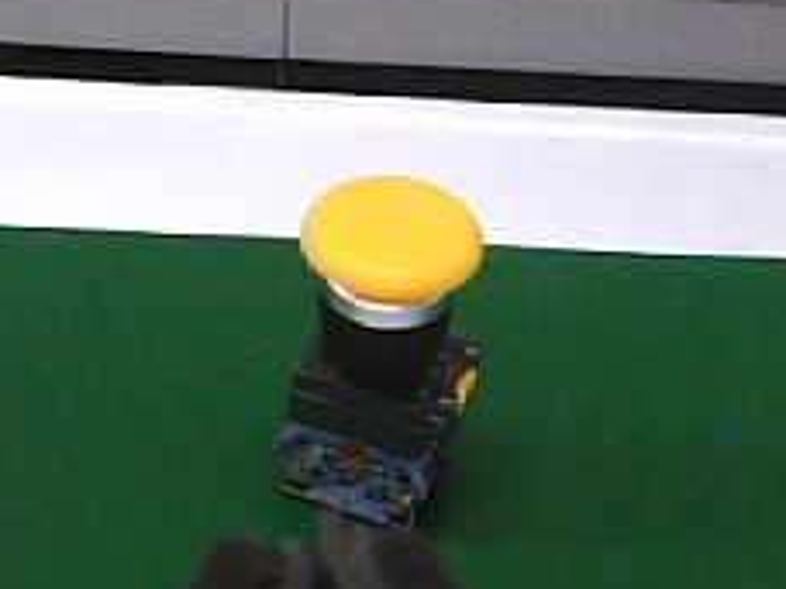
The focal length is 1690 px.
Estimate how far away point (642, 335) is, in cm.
44.3
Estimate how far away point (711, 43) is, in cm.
64.0
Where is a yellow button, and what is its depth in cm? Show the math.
Location: (394, 239)
Endpoints: (305, 241), (480, 241)
Apparent size = 480 - 305 = 175 px
True size ~ 3.6 cm
Distance from the camera = focal length * true size / apparent size = 1690 * 3.6 / 175 = 34.8 cm
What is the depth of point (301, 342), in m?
0.433
